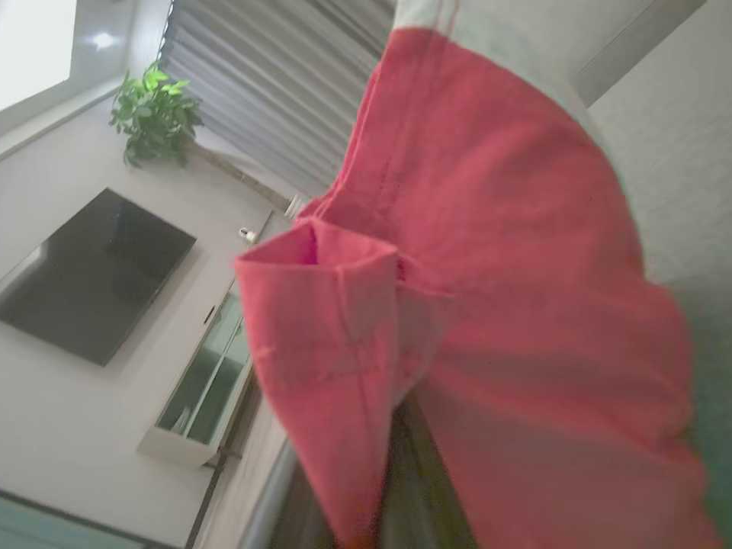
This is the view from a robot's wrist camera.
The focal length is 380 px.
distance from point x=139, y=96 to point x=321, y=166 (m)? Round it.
It's about 1.8 m.

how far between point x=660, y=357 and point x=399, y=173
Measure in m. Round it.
About 0.1 m apart.

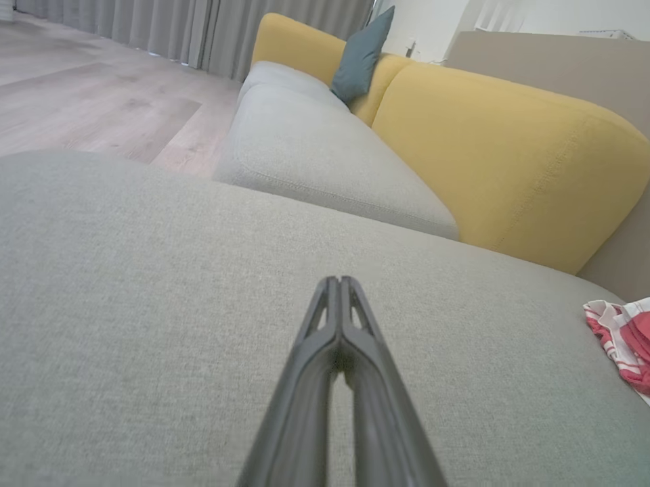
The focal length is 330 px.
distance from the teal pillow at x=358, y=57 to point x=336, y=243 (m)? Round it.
It's about 1.8 m.

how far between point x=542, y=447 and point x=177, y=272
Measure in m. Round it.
About 0.3 m apart.

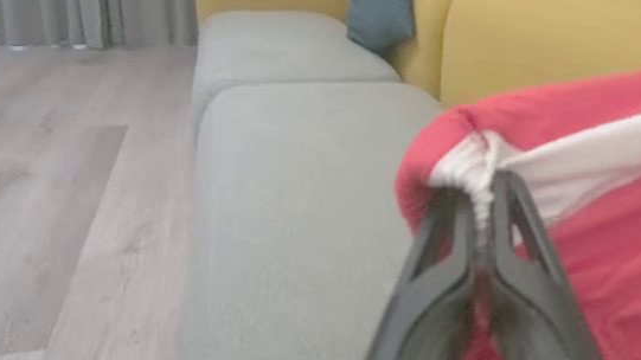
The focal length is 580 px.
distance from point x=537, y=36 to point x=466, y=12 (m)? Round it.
It's about 0.4 m.

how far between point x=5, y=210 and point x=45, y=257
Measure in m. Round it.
About 0.3 m apart.

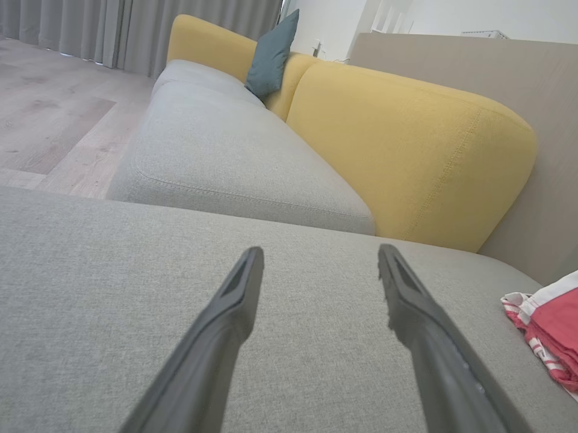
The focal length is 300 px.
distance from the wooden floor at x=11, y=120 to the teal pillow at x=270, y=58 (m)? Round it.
It's about 1.2 m.

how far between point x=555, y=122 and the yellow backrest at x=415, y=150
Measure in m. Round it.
About 0.4 m apart.

